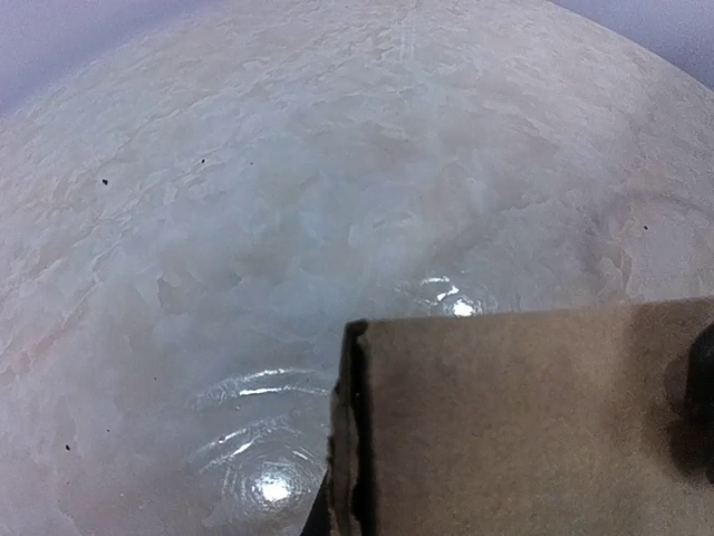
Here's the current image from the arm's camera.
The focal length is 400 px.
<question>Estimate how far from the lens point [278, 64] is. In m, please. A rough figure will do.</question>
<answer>0.27</answer>
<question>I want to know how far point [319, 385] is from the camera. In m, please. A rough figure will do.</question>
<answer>0.13</answer>
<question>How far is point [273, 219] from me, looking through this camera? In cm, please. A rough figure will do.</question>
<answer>18</answer>
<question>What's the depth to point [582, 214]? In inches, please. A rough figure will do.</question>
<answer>7</answer>
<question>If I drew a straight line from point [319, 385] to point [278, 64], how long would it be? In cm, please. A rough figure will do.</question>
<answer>24</answer>
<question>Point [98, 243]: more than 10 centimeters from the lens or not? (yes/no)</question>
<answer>yes</answer>
